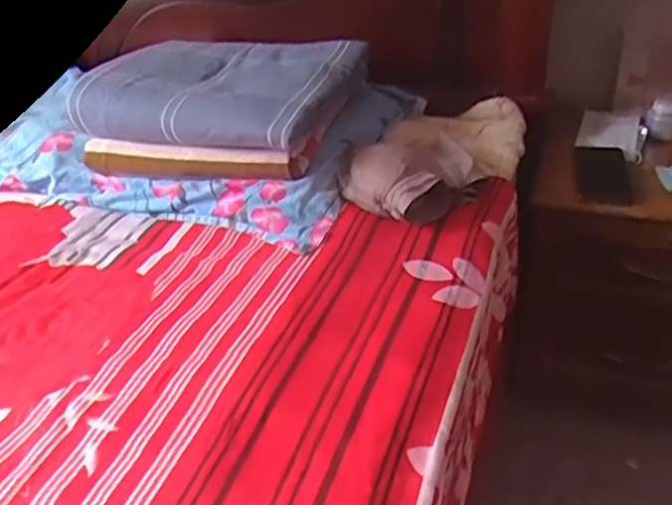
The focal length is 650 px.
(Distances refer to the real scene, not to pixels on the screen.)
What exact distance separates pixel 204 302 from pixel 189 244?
145 millimetres

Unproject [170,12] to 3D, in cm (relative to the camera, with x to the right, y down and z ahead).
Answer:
(-33.0, -47.9, 129.8)

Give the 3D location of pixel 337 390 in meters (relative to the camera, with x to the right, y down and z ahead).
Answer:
(0.001, 0.134, 0.636)

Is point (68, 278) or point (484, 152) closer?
point (68, 278)

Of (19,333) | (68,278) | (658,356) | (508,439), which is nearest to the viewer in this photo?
(19,333)

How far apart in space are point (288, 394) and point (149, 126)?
488mm

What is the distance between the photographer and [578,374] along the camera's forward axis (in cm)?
112.8

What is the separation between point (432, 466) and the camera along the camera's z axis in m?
0.582

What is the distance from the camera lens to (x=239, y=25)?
1301mm

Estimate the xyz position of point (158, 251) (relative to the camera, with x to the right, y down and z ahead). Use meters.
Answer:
(-0.239, -0.002, 0.876)

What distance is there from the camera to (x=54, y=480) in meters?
0.574

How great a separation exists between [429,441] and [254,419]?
164mm

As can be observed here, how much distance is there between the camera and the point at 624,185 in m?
0.997

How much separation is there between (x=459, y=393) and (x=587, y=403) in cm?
63.4

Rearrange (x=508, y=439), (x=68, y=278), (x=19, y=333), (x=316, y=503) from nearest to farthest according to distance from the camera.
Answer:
(x=316, y=503), (x=19, y=333), (x=68, y=278), (x=508, y=439)

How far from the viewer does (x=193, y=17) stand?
4.285ft

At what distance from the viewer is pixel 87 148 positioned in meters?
0.990

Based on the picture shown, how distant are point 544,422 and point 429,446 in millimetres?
687

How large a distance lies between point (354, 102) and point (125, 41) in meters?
0.602

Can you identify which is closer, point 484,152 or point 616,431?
point 484,152

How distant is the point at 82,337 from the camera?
728 millimetres

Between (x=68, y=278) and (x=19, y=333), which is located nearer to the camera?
(x=19, y=333)

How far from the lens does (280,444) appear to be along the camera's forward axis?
22.97 inches
